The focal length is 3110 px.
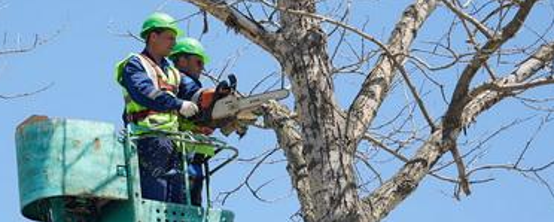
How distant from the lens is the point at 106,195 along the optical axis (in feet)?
52.3

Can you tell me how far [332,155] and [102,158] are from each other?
1.39 metres

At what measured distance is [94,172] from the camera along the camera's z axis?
16.0 metres

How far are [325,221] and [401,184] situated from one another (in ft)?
5.66

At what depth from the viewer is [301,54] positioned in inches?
628

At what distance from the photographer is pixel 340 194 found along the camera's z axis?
15.1m

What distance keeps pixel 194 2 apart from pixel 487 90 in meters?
2.26

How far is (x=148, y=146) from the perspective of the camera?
657 inches

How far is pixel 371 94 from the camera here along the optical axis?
17.5m

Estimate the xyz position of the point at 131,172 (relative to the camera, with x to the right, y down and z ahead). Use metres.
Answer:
(-0.76, 0.32, 16.21)

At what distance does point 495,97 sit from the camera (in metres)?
18.2

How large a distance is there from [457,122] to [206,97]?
4.60 ft

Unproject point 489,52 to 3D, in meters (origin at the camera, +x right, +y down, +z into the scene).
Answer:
(1.05, -0.29, 15.51)

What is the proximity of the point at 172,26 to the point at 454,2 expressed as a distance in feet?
7.53

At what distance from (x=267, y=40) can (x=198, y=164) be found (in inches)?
39.7

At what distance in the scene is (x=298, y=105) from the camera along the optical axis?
15716 mm

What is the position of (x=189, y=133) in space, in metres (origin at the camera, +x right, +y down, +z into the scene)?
(-0.46, 0.12, 16.54)

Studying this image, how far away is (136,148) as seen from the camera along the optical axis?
16426 millimetres
